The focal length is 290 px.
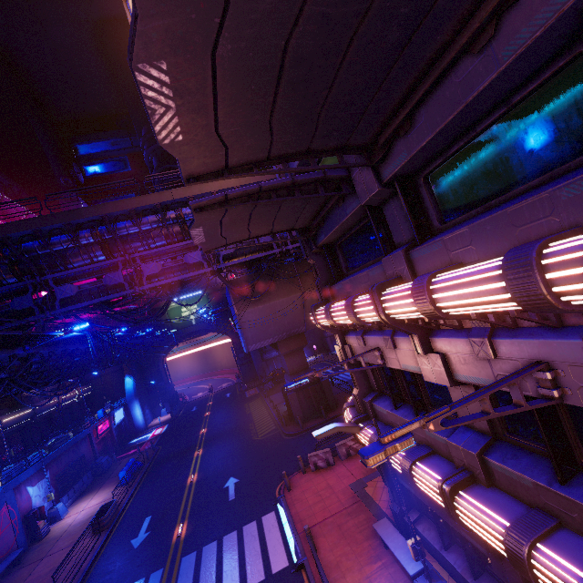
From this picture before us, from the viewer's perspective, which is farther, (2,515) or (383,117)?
(2,515)

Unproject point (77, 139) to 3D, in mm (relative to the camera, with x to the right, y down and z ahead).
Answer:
(-45091, -32015, 61531)

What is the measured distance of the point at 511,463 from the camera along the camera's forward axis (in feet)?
19.0

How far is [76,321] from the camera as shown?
39031mm

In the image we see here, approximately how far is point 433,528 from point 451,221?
429 inches

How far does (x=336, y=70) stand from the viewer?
13.5 ft

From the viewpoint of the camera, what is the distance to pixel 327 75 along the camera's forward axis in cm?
415

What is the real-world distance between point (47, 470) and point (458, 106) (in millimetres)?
35389

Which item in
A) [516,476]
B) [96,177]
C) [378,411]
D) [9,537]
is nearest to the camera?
[516,476]

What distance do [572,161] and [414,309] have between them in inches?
120

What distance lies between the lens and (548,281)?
3.26m

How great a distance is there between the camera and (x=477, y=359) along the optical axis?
5633 millimetres

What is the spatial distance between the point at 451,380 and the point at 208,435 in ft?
102

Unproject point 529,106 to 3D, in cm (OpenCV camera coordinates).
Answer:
(347, -270, 424)

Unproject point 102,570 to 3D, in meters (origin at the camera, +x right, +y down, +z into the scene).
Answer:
(-10.06, 14.86, 15.52)

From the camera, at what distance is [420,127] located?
5.27 meters

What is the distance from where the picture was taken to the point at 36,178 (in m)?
55.8

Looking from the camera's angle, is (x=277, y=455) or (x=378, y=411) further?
(x=277, y=455)

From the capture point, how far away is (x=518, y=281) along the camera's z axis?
347cm

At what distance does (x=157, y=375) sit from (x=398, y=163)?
53825 mm

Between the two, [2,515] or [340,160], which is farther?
[2,515]

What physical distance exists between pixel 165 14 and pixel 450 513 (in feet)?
31.8

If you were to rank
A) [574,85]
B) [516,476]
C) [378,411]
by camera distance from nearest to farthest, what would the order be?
[574,85]
[516,476]
[378,411]
